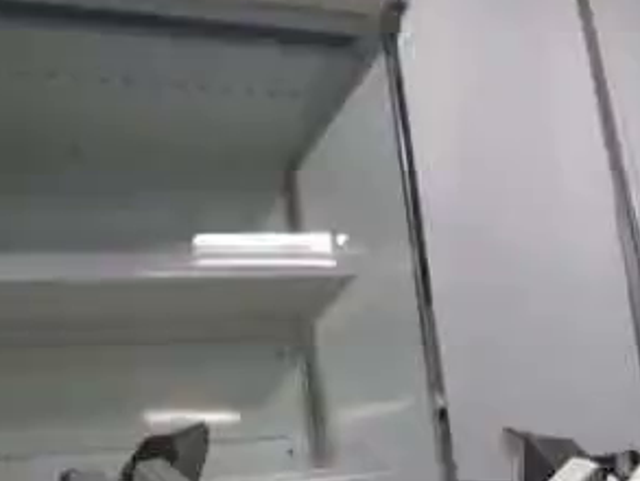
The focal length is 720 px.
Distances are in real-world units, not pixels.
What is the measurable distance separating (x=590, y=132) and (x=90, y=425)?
1.638 m

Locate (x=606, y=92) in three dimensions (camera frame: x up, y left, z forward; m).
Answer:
(0.447, -0.870, 2.215)

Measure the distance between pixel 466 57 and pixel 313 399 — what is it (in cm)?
115.3

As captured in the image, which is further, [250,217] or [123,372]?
[250,217]

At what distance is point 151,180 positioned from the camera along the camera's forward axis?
4.925ft

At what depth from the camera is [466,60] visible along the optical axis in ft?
6.816

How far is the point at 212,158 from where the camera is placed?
1.534 metres

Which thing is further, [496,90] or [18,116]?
[496,90]

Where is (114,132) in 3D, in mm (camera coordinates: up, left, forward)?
(208, 398, 1400)

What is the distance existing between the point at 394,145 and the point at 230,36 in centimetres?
31.1

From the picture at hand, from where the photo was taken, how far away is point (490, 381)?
1792mm

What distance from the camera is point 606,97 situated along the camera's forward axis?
221.1 cm

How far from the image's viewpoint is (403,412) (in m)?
1.049

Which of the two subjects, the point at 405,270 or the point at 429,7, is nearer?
the point at 405,270

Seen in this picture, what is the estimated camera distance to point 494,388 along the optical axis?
1.790 metres

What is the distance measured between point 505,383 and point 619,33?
4.028 ft

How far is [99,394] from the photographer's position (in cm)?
131.5

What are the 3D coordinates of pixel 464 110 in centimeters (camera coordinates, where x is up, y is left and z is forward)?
(36.0, -40.1, 202.8)

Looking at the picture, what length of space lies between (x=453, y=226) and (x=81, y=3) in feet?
3.787

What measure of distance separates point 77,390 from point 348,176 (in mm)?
627

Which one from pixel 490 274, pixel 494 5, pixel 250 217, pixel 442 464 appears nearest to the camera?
pixel 442 464

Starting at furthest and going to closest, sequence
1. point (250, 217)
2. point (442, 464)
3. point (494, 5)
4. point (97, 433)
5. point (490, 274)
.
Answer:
1. point (494, 5)
2. point (490, 274)
3. point (250, 217)
4. point (97, 433)
5. point (442, 464)

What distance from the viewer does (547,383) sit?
185.8cm
